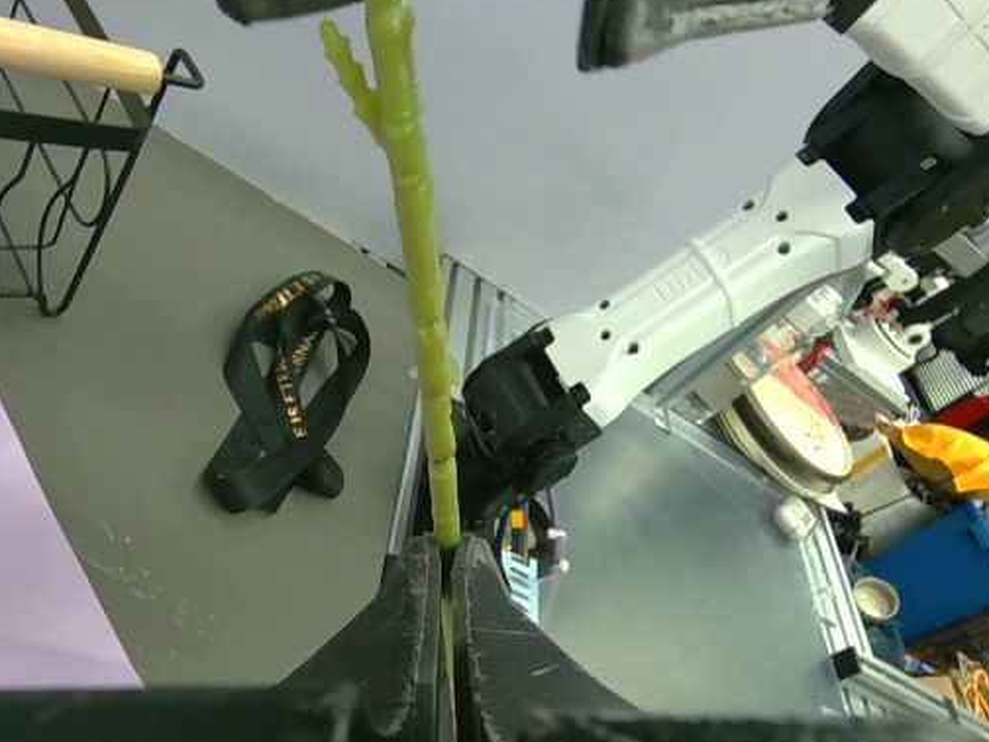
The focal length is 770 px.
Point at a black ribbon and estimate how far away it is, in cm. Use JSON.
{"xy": [269, 456], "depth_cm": 50.2}
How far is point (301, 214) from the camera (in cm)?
70.9
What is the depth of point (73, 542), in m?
0.410
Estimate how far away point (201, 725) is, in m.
0.033
